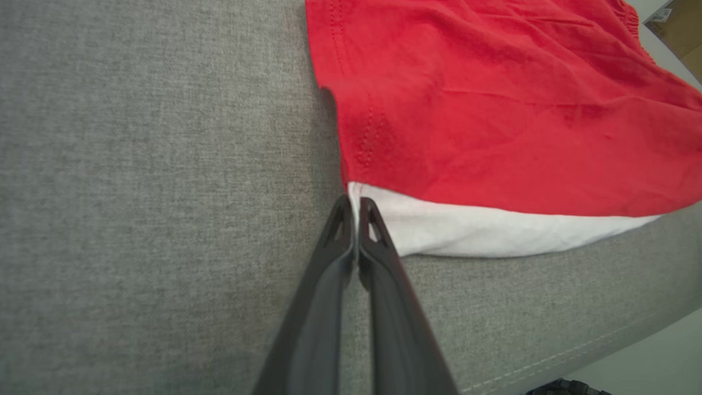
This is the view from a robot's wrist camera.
**Question:** Work out which of pixel (299, 230) and pixel (540, 306) is closer to the camera.
**Answer:** pixel (299, 230)

**Question:** What is the distance between the camera and the white hem seen at (496, 228)? Report lengths in inches. Roughly is fine.
**Answer:** 5 in

**Question:** Less than 2 in from the camera: is that where pixel (213, 66) is? (Y/N)
**Answer:** N

